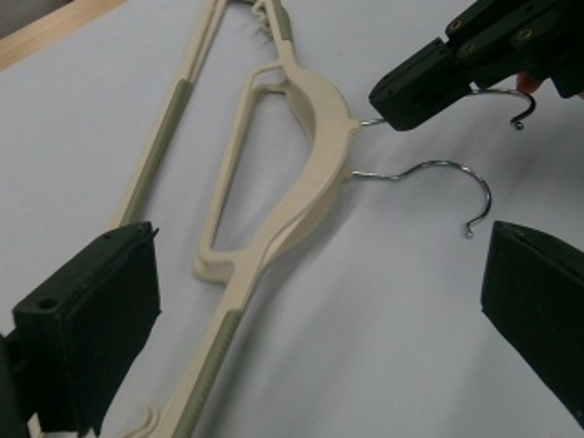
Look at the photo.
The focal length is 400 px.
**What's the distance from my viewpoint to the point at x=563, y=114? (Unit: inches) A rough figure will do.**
Roughly 10 in from the viewpoint.

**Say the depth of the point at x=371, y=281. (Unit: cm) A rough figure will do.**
I'd say 19 cm.

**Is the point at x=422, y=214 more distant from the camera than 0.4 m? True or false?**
False

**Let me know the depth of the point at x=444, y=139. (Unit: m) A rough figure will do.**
About 0.24 m from the camera.

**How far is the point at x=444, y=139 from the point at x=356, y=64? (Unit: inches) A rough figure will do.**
Around 4 in, point to point.

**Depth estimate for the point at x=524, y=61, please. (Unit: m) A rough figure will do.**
About 0.15 m from the camera.

